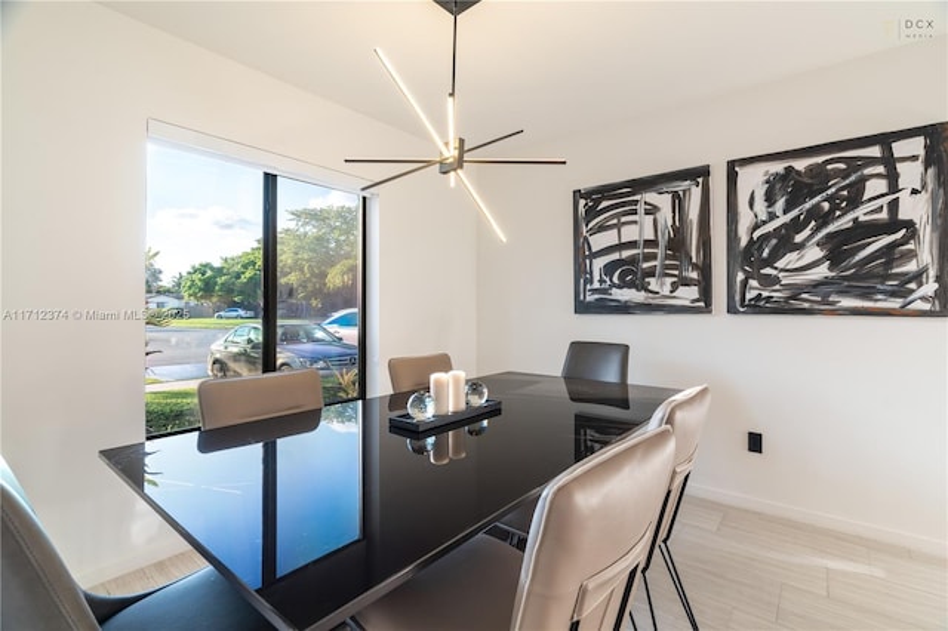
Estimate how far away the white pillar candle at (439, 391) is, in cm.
161.1
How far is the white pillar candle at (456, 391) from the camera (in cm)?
164.0
